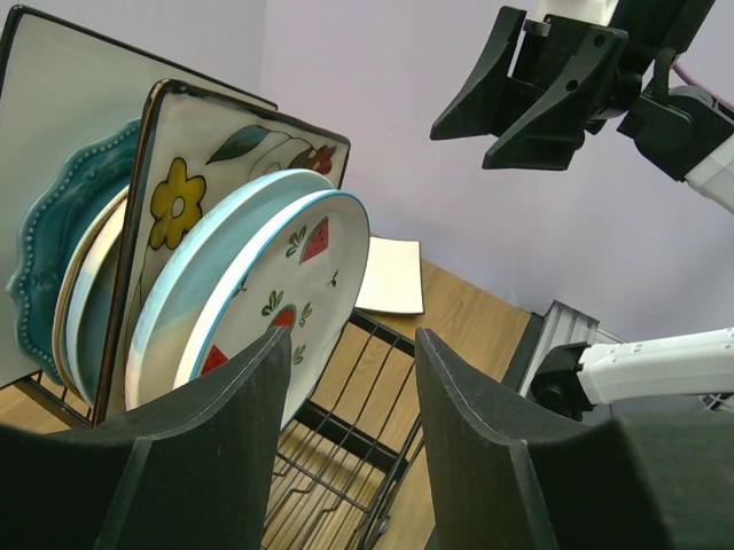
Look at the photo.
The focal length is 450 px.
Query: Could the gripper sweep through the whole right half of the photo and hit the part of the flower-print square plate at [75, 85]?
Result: no
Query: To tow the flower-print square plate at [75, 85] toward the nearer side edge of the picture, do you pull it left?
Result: yes
